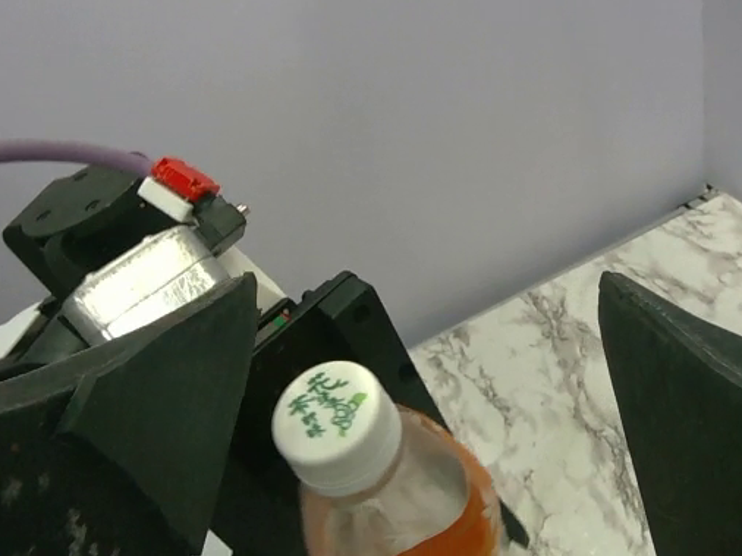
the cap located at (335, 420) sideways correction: left: 0.022 metres
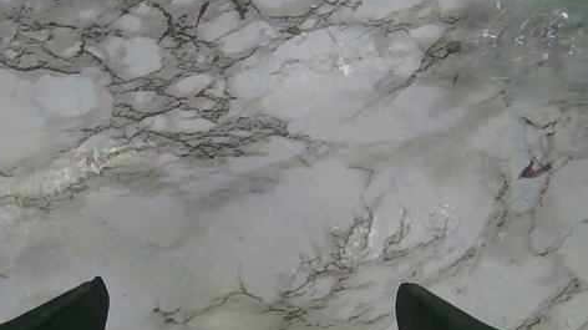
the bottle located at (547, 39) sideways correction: right: 0.195 metres
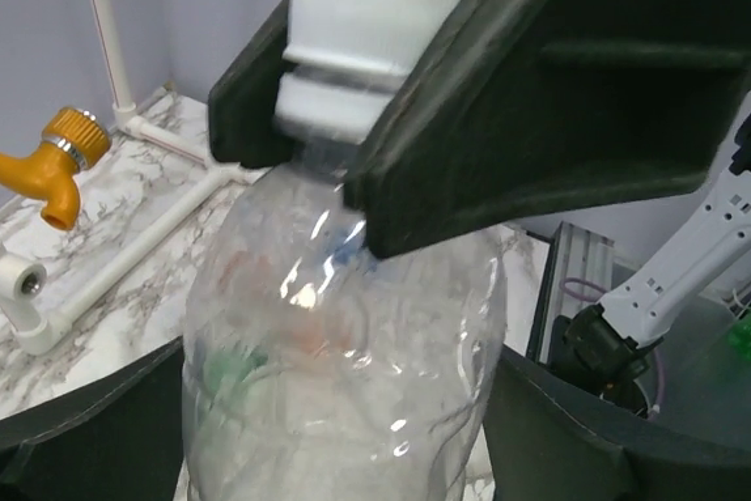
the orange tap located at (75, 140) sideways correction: left: 0.184 metres
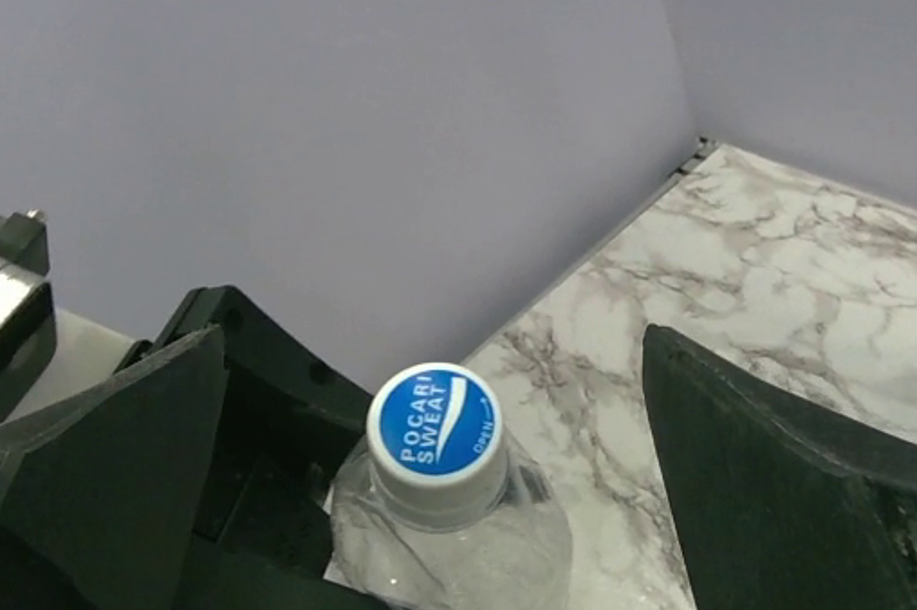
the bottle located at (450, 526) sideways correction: right: 0.004 metres
